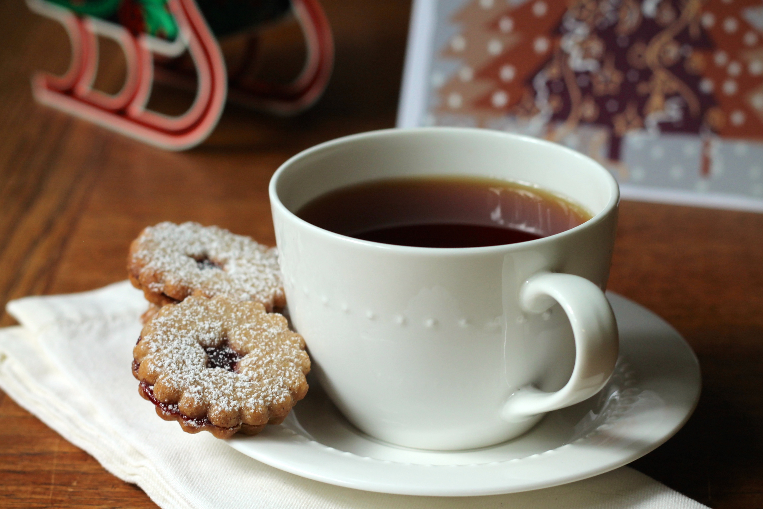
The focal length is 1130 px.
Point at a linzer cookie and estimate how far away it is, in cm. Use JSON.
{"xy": [220, 365], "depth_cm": 30.9}
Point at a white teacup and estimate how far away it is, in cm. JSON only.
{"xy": [447, 298], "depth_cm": 28.5}
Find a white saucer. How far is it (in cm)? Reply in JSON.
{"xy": [525, 457], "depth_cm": 30.0}
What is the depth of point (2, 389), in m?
0.37
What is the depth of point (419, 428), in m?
0.31
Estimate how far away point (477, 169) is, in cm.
36.4
